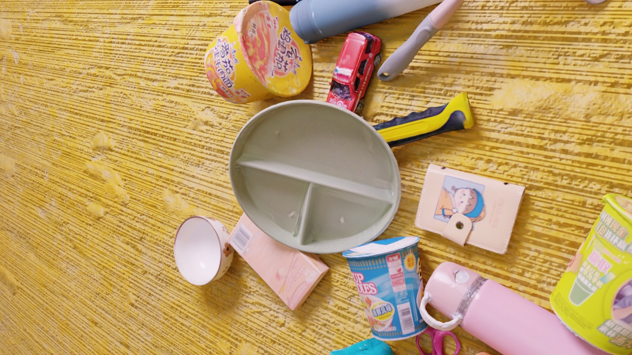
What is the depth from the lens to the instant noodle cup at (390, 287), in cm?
56.2
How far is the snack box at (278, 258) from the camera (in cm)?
68.8
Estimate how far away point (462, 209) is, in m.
0.532
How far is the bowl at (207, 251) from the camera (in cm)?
76.0
